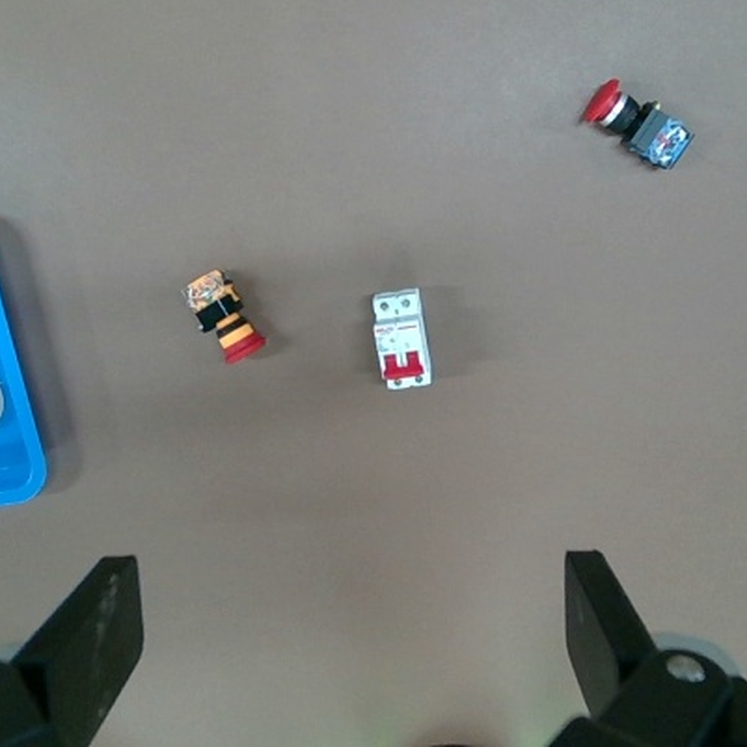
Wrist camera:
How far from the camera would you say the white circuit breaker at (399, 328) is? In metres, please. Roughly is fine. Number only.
0.56
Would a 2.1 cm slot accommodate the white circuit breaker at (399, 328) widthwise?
No
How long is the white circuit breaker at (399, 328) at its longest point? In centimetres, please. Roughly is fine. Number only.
8
